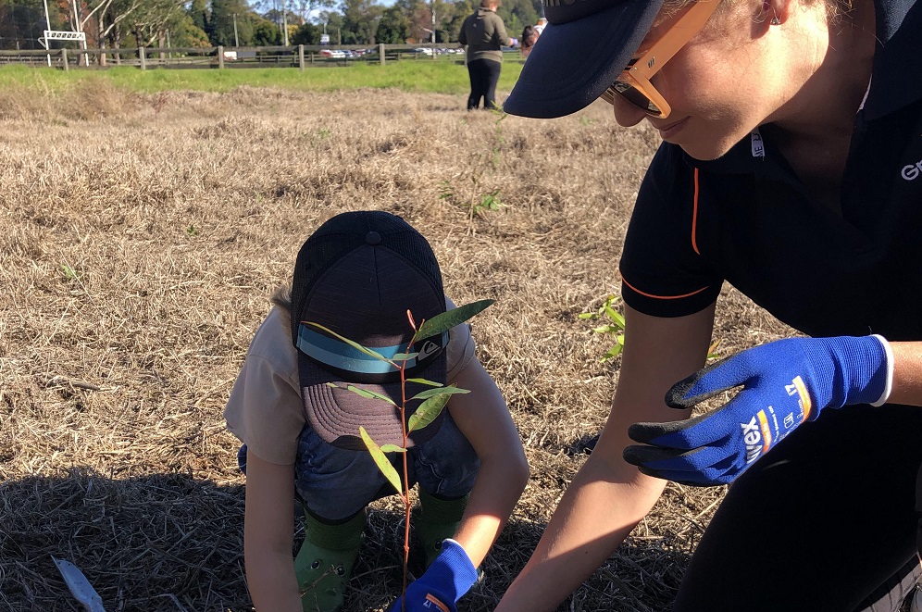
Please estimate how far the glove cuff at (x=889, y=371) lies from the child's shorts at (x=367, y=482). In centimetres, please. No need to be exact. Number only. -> 60
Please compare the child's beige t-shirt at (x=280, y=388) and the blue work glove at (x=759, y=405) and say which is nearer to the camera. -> blue work glove
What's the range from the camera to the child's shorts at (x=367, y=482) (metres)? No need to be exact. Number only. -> 1.43
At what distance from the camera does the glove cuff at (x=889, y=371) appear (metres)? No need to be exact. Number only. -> 1.06
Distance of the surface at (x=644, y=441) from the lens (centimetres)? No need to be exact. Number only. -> 107
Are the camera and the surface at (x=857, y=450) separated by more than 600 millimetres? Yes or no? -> yes
